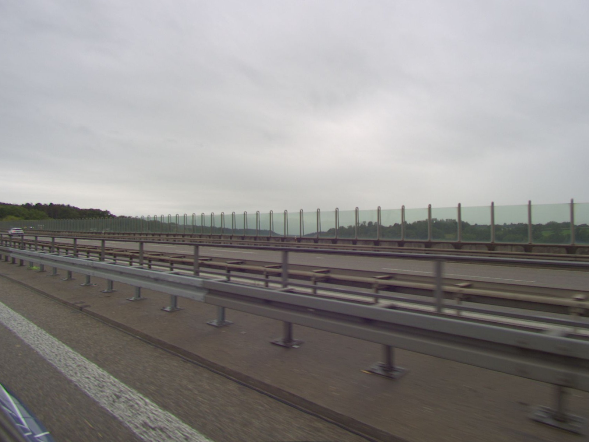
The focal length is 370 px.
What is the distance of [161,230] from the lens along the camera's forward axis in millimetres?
50778

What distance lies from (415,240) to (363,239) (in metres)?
4.21

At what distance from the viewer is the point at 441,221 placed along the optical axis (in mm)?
24494

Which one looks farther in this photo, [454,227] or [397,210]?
[397,210]

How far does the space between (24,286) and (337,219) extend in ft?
78.6

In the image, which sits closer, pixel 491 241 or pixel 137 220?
pixel 491 241

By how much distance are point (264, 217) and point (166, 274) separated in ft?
82.0

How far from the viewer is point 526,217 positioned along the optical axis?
2107 cm

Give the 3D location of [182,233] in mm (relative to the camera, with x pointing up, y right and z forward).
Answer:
(-1512, -14270, 47184)

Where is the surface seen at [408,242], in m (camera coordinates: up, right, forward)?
(-1.49, 8.10, 25.92)

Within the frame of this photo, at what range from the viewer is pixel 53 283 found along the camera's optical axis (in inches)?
371

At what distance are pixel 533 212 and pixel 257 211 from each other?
2423cm

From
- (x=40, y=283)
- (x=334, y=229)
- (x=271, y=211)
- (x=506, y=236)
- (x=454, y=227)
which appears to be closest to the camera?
(x=40, y=283)

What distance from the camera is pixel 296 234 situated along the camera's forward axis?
1327 inches

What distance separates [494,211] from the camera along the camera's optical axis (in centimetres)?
2230

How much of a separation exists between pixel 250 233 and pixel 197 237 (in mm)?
9640

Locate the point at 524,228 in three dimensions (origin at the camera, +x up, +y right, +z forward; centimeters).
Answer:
(-43, 1346, 2122)

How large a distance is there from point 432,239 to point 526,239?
557 centimetres

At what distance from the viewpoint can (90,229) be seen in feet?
230

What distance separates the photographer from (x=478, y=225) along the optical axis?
22923 millimetres

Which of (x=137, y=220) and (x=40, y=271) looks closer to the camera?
(x=40, y=271)

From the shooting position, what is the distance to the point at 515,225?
70.6 feet

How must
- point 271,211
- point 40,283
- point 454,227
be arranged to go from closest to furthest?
point 40,283 < point 454,227 < point 271,211
